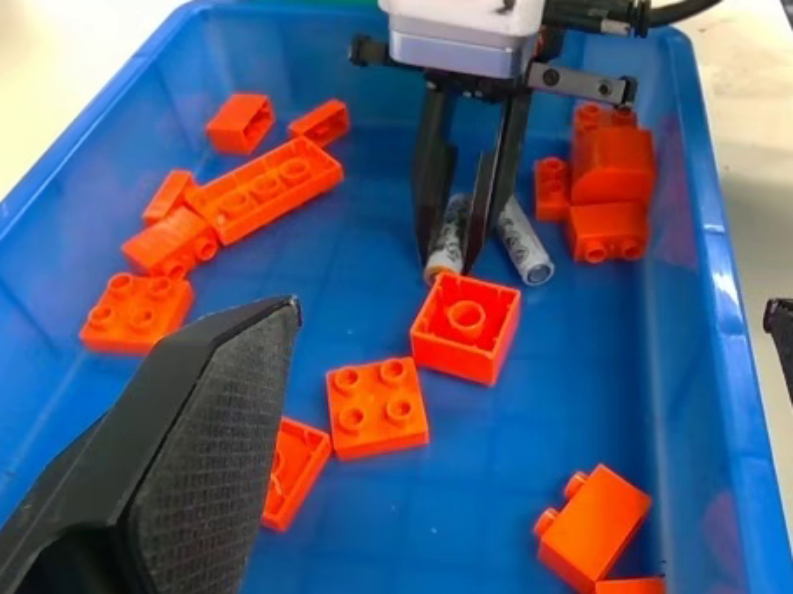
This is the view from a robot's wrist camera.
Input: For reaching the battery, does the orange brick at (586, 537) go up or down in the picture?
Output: up
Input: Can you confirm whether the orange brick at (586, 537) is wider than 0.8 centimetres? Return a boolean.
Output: true
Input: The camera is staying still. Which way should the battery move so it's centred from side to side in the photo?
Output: left
